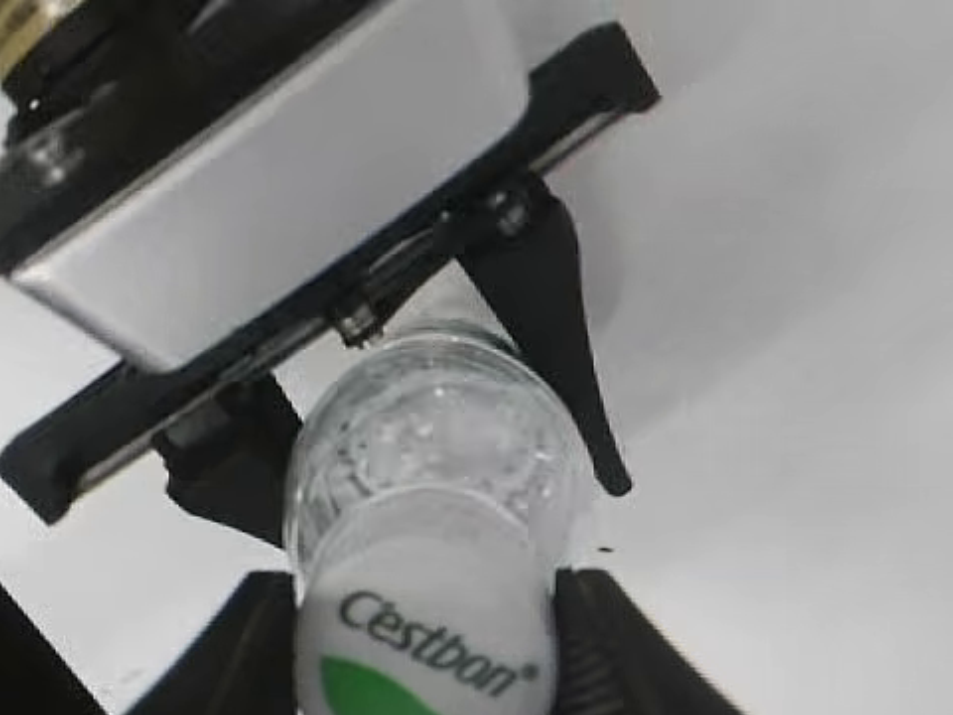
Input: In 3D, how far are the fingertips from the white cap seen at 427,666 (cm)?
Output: 1.1
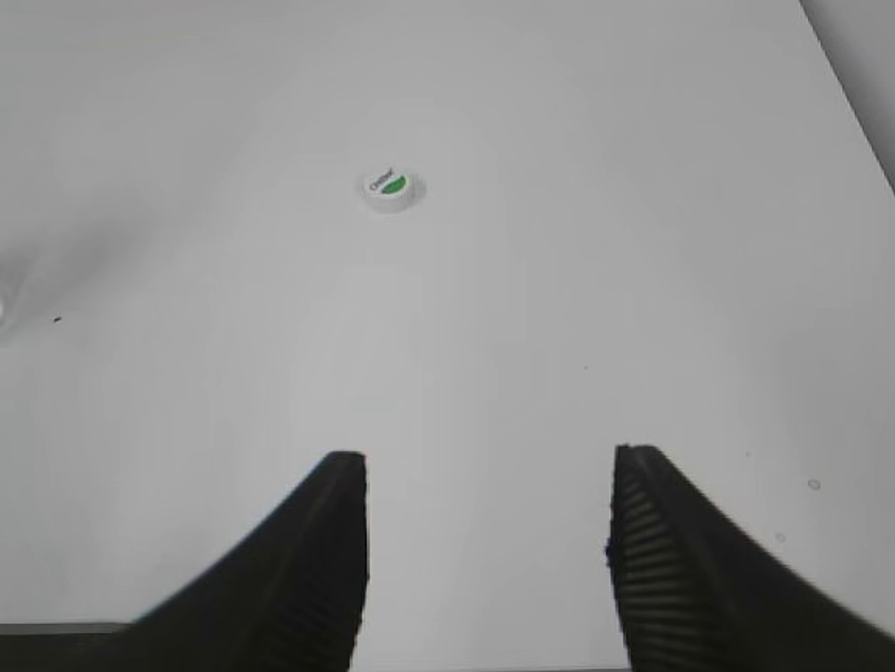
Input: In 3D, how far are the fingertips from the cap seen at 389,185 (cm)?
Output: 37.5
